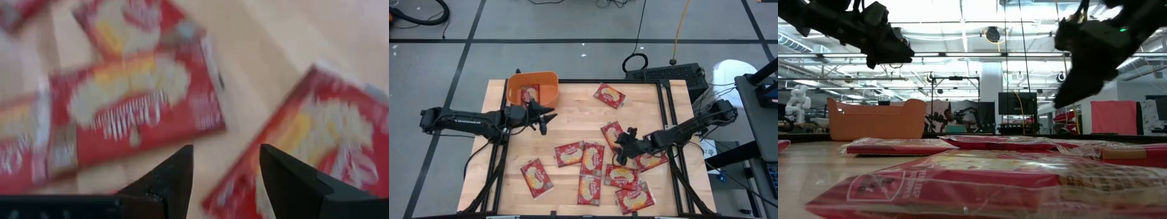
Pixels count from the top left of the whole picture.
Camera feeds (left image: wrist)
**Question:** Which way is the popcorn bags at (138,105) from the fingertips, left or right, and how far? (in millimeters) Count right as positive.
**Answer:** -72

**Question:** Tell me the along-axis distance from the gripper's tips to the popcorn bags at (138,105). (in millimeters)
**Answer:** 85

